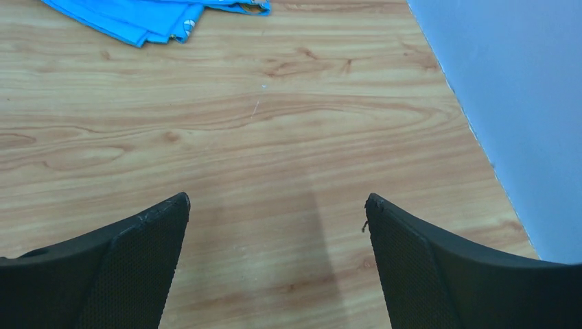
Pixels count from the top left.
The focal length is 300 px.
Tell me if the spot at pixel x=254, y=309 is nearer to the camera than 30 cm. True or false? True
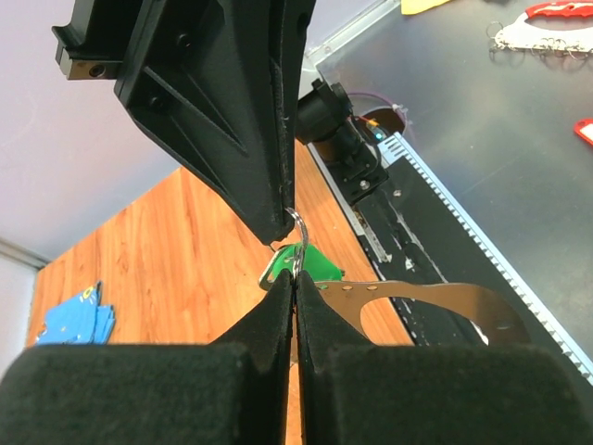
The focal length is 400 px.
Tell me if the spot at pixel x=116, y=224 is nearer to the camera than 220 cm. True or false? True
